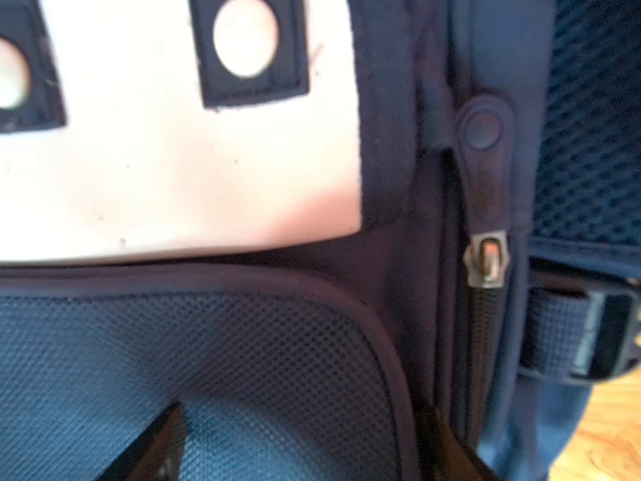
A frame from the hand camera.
Question: What is the lateral distance, with direction, from the gripper tips to the bag @ (x=242, y=234)?
Answer: Left: 1.3 cm.

Question: vertical distance from gripper axis to the bag @ (x=242, y=234) (gripper frame)?
Answer: Up: 5.9 cm.

Question: What is the projected distance from the fingertips to the bag @ (x=242, y=234) along the approach direction?
Answer: 0.7 cm.

